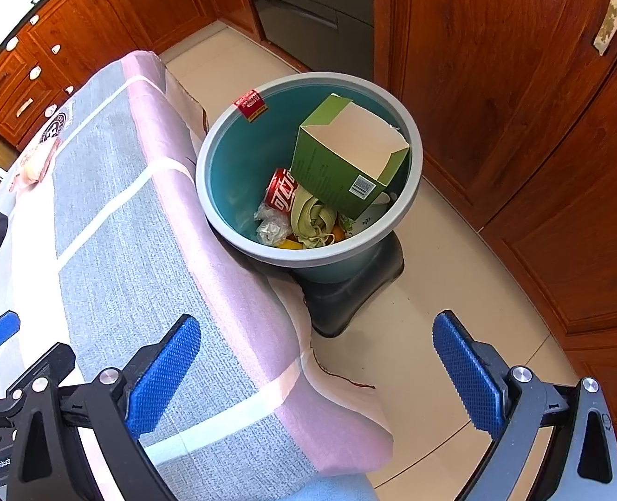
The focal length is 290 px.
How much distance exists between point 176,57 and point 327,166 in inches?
54.09

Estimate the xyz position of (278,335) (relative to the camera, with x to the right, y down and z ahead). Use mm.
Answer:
(-24, 68, 218)

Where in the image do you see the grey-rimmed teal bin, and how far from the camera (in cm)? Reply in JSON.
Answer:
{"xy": [202, 168], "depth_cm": 27.5}

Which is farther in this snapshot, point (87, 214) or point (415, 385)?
point (415, 385)

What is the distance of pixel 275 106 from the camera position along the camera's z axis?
1.068ft

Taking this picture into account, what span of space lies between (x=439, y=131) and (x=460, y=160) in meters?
0.068

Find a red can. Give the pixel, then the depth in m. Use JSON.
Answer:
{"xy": [282, 190], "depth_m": 0.359}

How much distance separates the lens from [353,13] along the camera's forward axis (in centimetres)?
39.5

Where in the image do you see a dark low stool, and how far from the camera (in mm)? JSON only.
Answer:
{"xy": [353, 299], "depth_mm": 500}

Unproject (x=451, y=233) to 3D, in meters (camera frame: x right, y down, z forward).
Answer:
(0.348, -0.038, 0.635)

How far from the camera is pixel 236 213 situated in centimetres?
35.0

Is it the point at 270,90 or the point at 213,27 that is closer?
the point at 270,90

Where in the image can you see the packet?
(37,165)

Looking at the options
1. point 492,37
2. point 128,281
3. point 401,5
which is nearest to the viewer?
point 128,281

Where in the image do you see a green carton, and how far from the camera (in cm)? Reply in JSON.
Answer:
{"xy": [344, 154], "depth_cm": 23.6}

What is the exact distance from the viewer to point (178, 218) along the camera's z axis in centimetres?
20.0

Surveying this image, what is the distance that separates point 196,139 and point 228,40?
3.500ft

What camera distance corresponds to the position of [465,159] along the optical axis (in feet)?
1.448

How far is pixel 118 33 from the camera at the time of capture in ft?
2.536

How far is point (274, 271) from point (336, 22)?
52.6 centimetres

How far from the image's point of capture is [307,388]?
224mm

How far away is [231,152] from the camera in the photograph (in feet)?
1.070
